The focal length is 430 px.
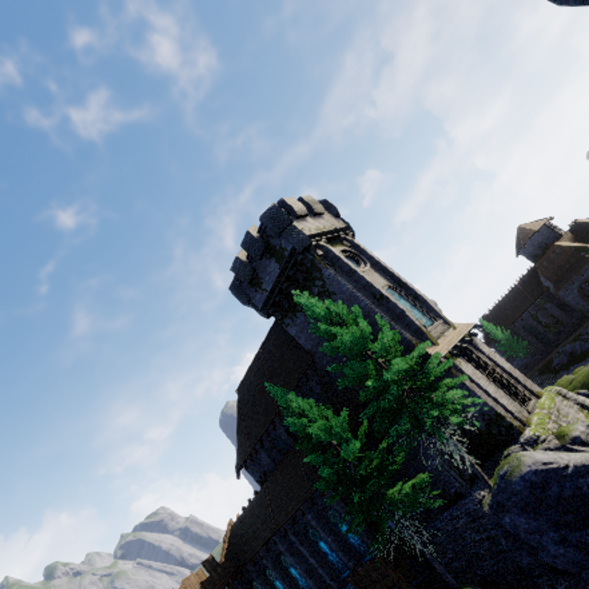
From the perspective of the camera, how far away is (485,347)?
27755 millimetres

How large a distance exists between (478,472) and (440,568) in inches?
224

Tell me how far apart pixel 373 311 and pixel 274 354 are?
11.1m

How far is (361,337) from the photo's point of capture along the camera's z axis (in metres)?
20.1

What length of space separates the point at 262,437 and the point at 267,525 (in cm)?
673

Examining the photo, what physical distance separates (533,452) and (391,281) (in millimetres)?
14370

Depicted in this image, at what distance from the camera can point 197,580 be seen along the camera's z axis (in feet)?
106

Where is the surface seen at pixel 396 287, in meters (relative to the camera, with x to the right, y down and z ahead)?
(6.82, -0.38, 29.14)

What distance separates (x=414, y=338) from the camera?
25.6 metres

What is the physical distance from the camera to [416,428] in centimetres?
2039

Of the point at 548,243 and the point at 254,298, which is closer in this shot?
the point at 254,298

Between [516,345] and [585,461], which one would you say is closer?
[585,461]

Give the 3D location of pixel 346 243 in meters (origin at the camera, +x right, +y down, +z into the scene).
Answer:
(3.72, -3.56, 31.16)

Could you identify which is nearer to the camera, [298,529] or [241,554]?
[298,529]

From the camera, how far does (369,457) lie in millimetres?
20686

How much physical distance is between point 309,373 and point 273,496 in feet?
35.3

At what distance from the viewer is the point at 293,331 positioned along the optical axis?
99.9 ft

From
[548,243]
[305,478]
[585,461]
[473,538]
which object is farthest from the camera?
[548,243]

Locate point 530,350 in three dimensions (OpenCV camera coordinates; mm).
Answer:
(33032, 7998, 60609)

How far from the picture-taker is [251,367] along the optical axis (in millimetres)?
38015

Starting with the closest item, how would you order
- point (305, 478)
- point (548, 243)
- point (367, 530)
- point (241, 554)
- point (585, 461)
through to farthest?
point (585, 461) < point (367, 530) < point (305, 478) < point (241, 554) < point (548, 243)

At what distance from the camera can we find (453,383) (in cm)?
1977

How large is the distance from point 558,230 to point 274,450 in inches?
1946
